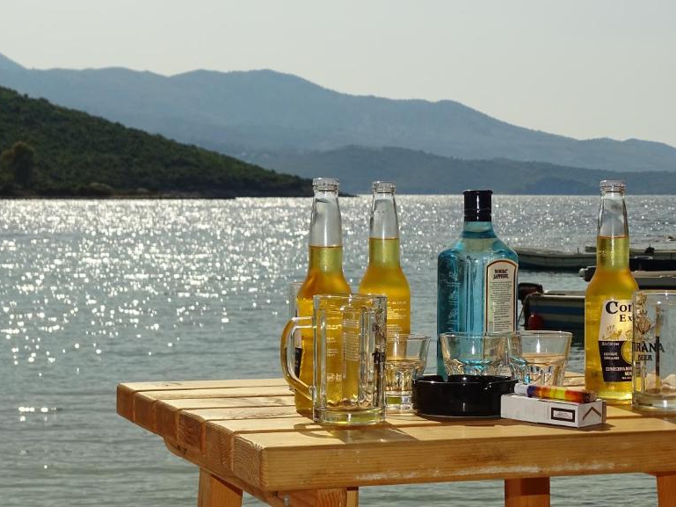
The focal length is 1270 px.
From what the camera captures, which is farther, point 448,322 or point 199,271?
point 199,271

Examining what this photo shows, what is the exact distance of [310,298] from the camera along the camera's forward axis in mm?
2671

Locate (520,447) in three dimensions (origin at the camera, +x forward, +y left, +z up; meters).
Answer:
(2.27, -0.32, -0.34)

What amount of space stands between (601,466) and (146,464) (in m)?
10.1

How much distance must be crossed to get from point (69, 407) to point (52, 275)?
33.3 m

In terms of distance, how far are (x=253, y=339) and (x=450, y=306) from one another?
81.0 ft

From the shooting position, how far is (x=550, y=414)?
7.83 ft

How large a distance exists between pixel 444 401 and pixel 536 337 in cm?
31

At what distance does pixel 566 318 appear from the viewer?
2299 cm

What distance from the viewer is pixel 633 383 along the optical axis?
267cm

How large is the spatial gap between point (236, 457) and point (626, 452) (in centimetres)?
72

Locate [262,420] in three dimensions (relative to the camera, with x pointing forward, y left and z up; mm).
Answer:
(2411, 144, -317)

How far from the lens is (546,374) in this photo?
268 cm

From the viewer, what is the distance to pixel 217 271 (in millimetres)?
52336

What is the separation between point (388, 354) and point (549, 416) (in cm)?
39

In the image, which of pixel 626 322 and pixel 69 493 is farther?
pixel 69 493

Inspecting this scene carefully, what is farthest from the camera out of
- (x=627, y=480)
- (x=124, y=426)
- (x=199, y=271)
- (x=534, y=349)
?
(x=199, y=271)

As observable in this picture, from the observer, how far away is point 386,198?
2739mm

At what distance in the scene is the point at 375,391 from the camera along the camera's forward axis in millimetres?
2380

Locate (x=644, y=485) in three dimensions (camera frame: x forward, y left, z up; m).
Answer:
(10.57, -2.53, -1.92)

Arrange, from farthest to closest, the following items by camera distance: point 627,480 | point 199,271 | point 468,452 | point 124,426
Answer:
point 199,271 > point 124,426 > point 627,480 > point 468,452

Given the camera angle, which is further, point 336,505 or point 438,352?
point 438,352

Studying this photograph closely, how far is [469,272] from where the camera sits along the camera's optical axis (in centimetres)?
270
